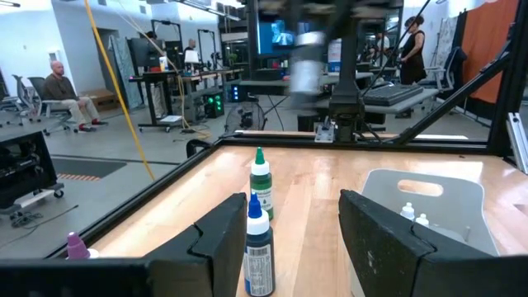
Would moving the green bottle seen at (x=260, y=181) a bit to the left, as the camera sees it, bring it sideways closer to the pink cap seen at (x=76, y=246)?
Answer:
Yes.
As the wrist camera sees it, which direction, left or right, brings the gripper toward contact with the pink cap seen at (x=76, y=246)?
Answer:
Left.
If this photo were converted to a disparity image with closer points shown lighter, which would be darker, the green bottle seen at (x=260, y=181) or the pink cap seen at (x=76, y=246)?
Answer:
The green bottle.
